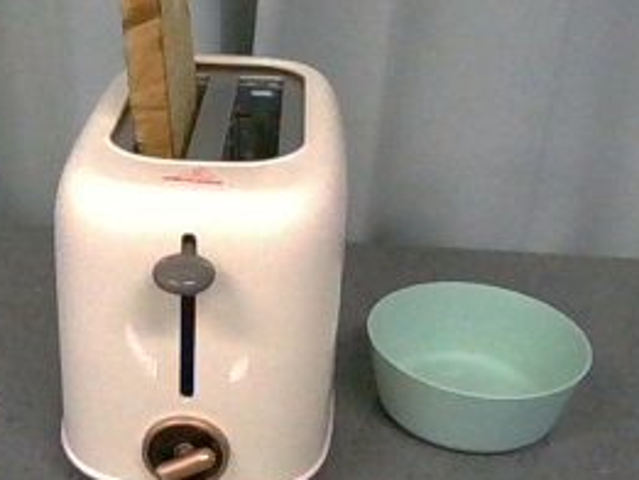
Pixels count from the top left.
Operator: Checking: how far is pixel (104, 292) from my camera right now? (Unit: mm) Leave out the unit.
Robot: 400
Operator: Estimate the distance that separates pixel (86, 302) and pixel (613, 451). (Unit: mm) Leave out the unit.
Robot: 297
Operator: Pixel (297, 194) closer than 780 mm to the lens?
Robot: Yes
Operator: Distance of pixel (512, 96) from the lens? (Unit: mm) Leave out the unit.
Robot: 700
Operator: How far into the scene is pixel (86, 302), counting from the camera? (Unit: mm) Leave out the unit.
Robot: 406
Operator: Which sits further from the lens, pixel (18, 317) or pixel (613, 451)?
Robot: pixel (18, 317)
